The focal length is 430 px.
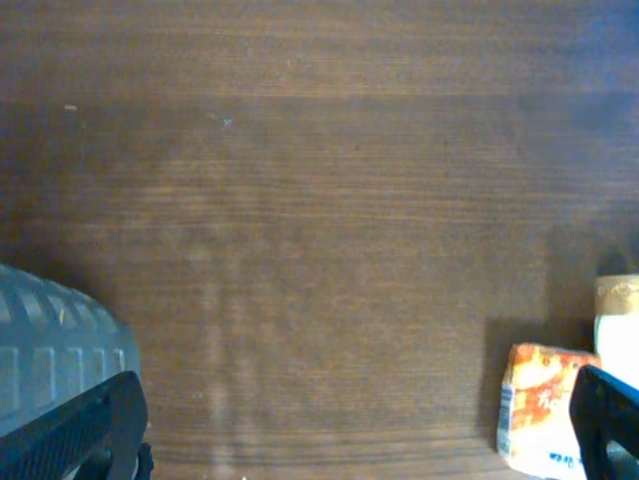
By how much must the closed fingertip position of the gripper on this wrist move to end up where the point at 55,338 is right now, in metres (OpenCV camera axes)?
(-0.128, 0.011, 0.113)

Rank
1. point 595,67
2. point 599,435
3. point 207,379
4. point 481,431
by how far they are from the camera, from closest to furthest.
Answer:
point 599,435, point 481,431, point 207,379, point 595,67

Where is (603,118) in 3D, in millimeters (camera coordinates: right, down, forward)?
(222, -95, 316)

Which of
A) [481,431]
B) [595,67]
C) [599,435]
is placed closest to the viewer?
[599,435]

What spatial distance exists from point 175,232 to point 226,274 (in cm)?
5.1

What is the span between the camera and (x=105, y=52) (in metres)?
0.375

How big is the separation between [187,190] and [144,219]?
0.038 meters

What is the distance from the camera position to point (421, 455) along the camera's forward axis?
0.278 m

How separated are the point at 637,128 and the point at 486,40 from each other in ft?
0.449

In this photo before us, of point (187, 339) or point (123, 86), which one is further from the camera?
point (123, 86)

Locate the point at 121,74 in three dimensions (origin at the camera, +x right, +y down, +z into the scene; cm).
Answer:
(-16.0, -13.6, 36.9)

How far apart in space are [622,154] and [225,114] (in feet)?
1.015

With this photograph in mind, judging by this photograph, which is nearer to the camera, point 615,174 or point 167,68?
point 615,174

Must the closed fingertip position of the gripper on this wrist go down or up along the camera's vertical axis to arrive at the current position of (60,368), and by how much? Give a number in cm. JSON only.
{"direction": "down", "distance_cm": 2.3}

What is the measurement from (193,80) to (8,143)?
0.153m

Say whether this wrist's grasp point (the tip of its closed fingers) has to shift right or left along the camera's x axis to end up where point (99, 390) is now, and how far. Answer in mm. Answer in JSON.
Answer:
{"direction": "left", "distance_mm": 51}

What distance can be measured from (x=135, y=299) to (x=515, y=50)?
0.352 meters

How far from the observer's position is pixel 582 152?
311mm

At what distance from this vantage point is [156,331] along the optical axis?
31.6 centimetres

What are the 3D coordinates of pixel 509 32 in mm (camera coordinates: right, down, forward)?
(156, -170, 340)

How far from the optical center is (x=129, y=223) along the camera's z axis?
0.337m

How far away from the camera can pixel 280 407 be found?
295mm

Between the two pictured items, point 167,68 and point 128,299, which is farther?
point 167,68

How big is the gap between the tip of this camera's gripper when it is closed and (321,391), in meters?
0.211

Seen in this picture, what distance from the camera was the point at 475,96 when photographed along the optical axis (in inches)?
13.03

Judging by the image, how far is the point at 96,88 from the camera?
368 mm

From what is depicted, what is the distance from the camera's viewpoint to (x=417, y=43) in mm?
347
